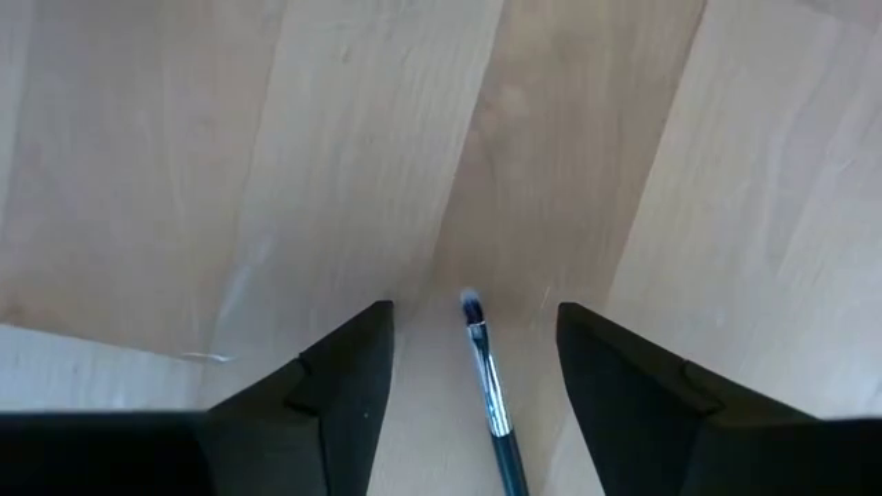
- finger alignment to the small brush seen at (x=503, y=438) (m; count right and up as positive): 0.007, -0.034
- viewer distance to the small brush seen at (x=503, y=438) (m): 0.118
